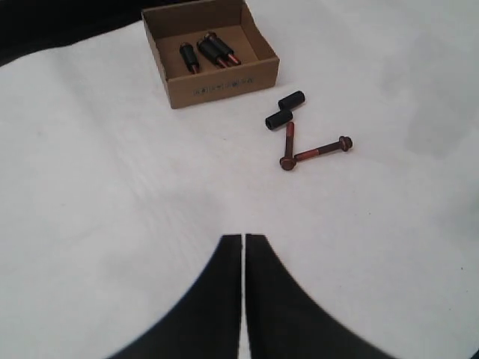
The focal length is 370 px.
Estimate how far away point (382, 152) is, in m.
0.46
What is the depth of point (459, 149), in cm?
46.8
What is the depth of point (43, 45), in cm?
55.8
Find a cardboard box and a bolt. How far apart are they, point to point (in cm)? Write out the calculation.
Cardboard box: at (172, 25), depth ≈ 54.3 cm
Bolt: at (345, 143), depth ≈ 44.8 cm
Gap in the image plane ≈ 28.8 cm
Depth gap = 54.3 - 44.8 = 9.5 cm
Straight-line distance = sqrt(gap in the image plane^2 + depth gap^2) = sqrt(28.8^2 + 9.5^2) = 30.3 cm
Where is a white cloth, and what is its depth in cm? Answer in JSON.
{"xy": [123, 187], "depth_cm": 41.8}
